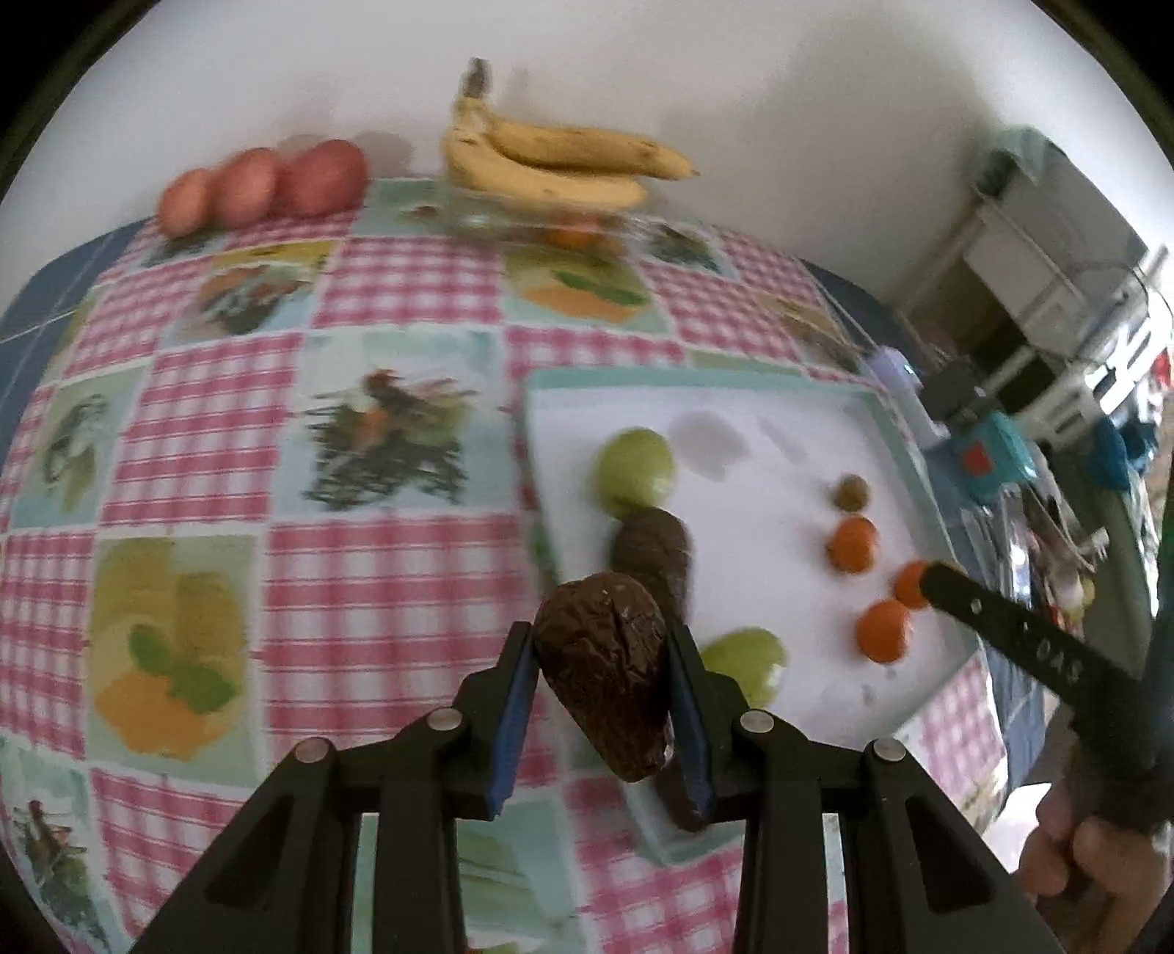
Input: Would you mind estimating how wide the green fruit at pixel (633, 468) is? (in mm) Roughly is fine.
Output: 40 millimetres.
Input: When you look at this picture and think about how far things are from the camera, which would you say is nearer, the white tray or the green fruit at pixel (633, 468)?
Output: The green fruit.
